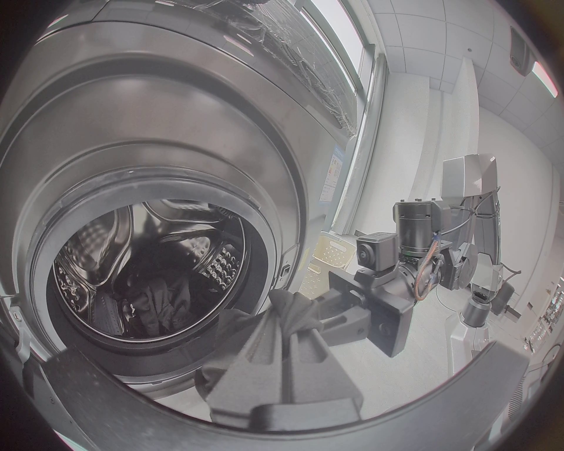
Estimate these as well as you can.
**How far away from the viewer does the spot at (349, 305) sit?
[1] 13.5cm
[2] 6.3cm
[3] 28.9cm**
[1] 13.5cm

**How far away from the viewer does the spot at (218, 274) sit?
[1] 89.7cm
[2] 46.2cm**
[2] 46.2cm

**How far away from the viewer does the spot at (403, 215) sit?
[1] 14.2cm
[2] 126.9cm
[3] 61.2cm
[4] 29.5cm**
[1] 14.2cm

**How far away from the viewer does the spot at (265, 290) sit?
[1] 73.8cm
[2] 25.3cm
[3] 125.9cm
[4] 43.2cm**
[2] 25.3cm

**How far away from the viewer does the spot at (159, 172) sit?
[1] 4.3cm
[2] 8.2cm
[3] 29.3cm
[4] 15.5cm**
[2] 8.2cm

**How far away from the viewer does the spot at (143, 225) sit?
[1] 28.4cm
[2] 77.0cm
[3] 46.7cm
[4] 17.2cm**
[1] 28.4cm

